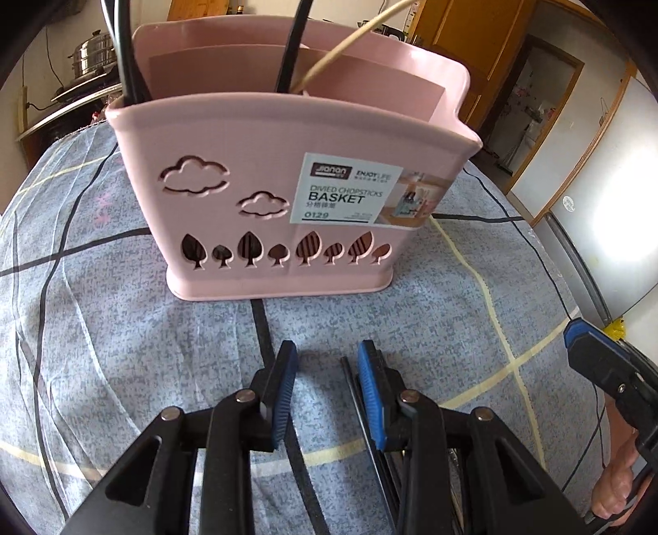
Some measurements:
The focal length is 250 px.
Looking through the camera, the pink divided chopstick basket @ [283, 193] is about 8.9 centimetres away.
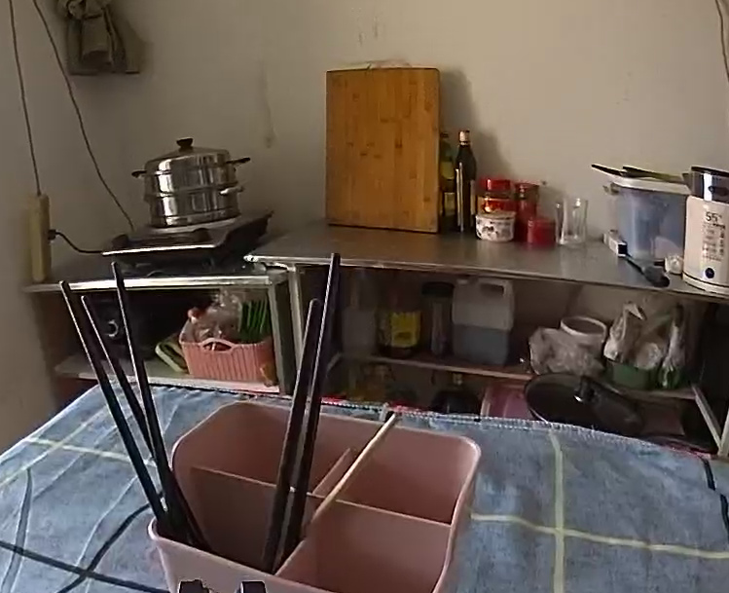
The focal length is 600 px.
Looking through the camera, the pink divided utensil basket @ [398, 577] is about 26.0 centimetres away.
